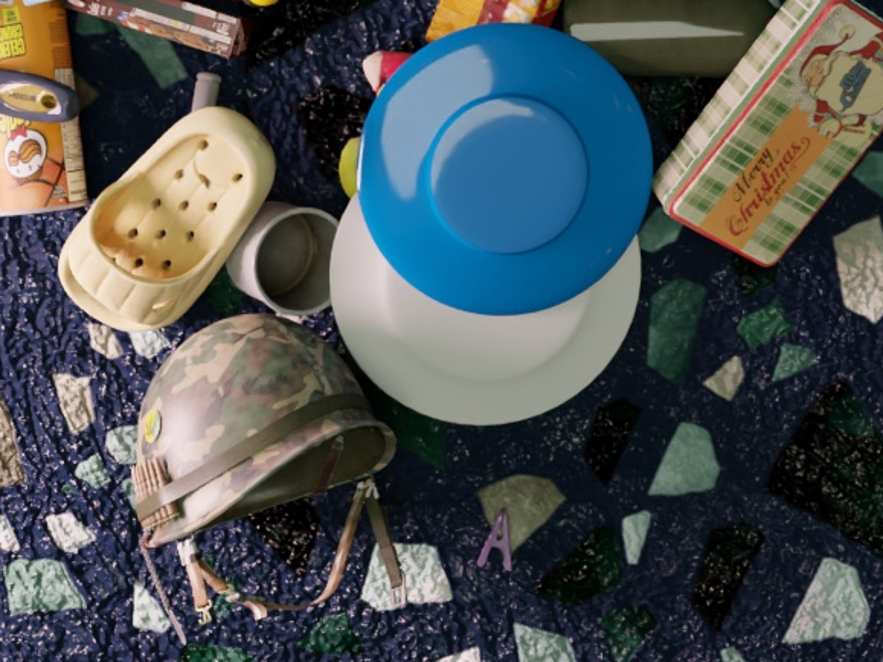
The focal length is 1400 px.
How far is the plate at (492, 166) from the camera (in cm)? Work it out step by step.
Opposite edges: (358, 169), (652, 169)
Actual span: about 21.9 cm
Apparent span = 652 - 358 = 294 px
Depth = focal length * actual span / apparent span = 1400 * 21.9 / 294 = 104.3 cm
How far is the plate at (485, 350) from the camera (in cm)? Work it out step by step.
Opposite edges: (330, 304), (638, 304)
Actual span: about 23.7 cm
Apparent span = 638 - 330 = 308 px
Depth = focal length * actual span / apparent span = 1400 * 23.7 / 308 = 107.7 cm
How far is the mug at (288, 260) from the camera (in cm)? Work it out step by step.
Opposite edges: (280, 201), (280, 316)
Actual span: about 9.1 cm
Apparent span = 316 - 201 = 115 px
Depth = focal length * actual span / apparent span = 1400 * 9.1 / 115 = 110.8 cm
